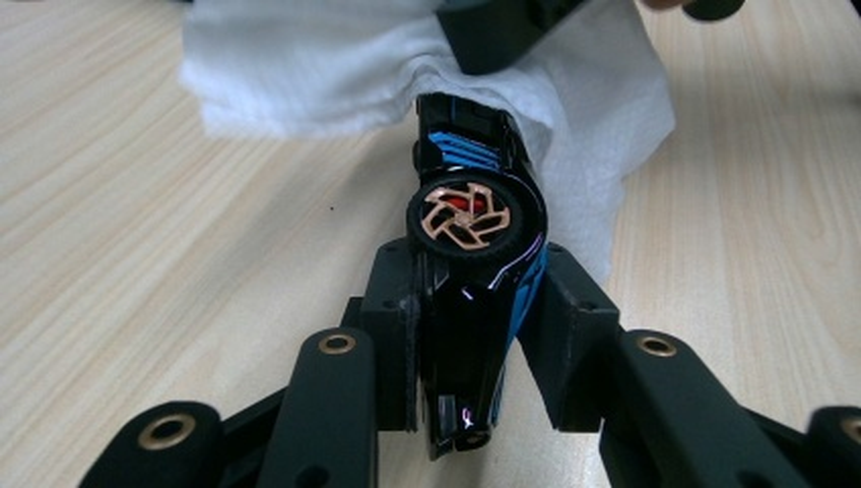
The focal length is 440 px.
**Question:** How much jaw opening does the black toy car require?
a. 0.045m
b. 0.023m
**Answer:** b.

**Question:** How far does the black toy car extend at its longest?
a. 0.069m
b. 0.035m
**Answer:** a.

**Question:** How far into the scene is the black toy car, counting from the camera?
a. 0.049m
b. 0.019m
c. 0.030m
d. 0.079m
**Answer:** d.

